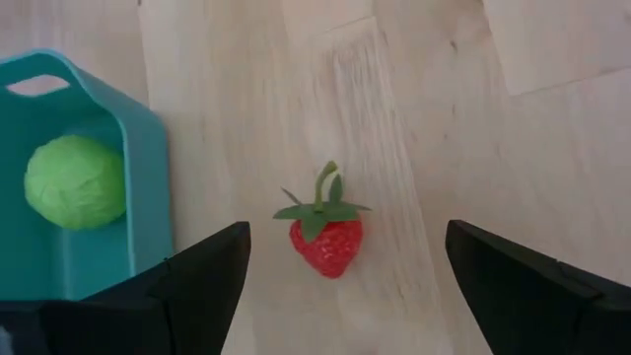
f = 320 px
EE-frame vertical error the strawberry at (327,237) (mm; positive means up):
-13
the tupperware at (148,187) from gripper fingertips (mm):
107
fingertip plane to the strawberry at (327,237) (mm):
19
